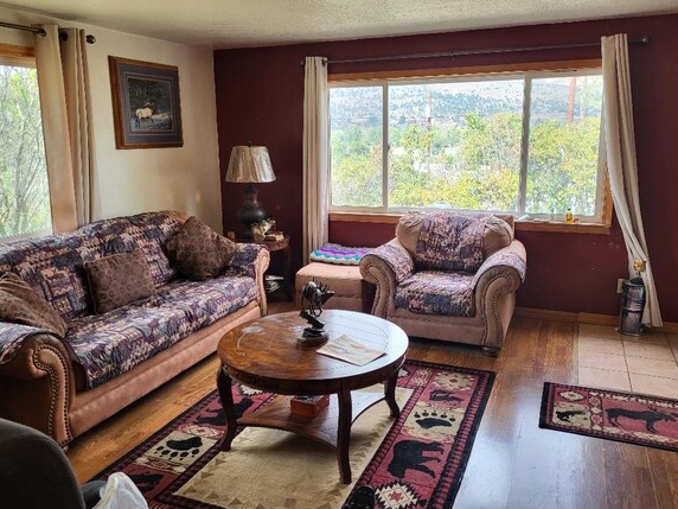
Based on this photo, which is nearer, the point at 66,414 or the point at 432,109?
the point at 66,414

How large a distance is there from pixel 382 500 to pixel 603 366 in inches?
80.7

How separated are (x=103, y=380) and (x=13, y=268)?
88 cm

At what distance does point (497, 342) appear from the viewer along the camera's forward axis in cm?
373

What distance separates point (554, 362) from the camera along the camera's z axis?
3678 millimetres

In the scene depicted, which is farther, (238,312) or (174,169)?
(174,169)

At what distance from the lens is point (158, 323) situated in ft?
10.4

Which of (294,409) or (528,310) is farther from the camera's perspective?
(528,310)

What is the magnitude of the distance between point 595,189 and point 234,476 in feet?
11.4

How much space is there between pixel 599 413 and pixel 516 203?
2.06 metres

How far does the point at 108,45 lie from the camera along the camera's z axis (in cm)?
413

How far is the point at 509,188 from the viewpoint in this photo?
461cm

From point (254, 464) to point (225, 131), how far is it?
3.69m

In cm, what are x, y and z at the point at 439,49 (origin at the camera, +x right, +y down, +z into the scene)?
(82, -168, 452)

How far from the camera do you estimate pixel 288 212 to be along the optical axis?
535 centimetres

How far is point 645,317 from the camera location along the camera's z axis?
412cm

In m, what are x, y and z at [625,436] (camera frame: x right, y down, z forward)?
(1.42, 0.90, 2.76)

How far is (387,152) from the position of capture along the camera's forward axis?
16.3 ft

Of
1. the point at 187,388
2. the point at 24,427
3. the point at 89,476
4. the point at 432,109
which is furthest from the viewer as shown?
the point at 432,109

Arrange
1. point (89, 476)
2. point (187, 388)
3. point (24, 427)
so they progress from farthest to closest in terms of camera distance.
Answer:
1. point (187, 388)
2. point (89, 476)
3. point (24, 427)

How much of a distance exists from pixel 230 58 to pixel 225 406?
368cm

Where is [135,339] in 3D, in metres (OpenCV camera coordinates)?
(-1.10, 0.46, 2.99)

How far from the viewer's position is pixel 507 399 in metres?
3.17
